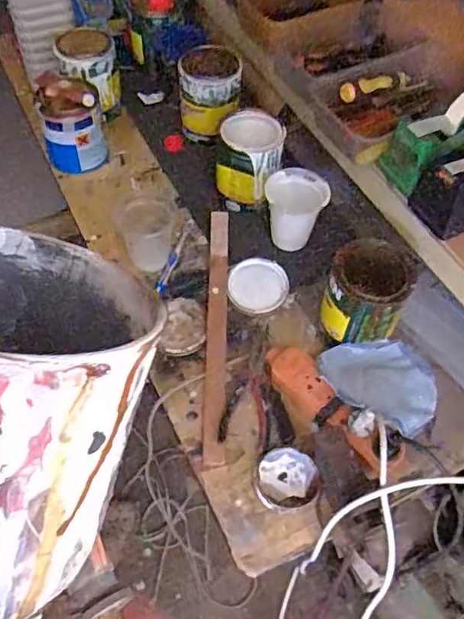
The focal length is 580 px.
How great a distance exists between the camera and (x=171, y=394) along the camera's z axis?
76.5 centimetres

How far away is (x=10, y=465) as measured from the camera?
117 mm

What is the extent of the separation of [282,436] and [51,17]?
2.673 feet

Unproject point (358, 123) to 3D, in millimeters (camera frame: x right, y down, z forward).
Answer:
(184, -270, 840)

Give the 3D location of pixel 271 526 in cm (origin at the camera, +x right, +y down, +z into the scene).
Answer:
(4.6, 24.9, 66.8)

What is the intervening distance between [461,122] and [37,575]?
77.3cm

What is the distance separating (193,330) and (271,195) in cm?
21.9

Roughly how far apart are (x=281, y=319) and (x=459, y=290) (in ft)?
0.787

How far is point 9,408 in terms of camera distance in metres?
0.111

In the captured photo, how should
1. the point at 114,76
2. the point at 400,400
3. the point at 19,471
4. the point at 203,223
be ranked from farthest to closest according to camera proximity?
1. the point at 114,76
2. the point at 203,223
3. the point at 400,400
4. the point at 19,471

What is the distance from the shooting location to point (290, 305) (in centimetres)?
85.0

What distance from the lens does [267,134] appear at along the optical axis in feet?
2.892

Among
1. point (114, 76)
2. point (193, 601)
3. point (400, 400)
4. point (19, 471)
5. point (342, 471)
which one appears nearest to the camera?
point (19, 471)

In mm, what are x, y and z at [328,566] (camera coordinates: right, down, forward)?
(197, 524, 1192)

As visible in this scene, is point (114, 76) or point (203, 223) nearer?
point (203, 223)

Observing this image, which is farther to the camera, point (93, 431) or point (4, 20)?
point (4, 20)

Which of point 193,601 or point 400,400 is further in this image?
point 193,601

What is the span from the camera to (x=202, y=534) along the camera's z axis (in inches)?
50.95

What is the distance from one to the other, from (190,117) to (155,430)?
0.762 metres

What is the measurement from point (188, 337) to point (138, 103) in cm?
54.3

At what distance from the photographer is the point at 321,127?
85.5cm

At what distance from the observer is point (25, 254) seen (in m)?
0.176

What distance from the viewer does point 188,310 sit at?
83.4 cm
